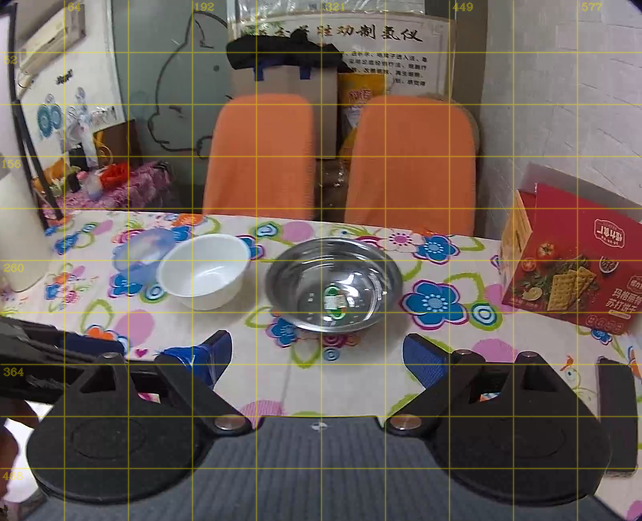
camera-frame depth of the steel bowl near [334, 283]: 346 mm
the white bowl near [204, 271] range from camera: 384 mm
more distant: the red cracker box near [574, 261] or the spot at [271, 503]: the red cracker box near [574, 261]
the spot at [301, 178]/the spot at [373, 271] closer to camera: the spot at [373, 271]
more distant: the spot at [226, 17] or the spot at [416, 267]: the spot at [226, 17]
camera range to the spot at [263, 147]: 831 mm
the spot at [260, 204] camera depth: 905 mm
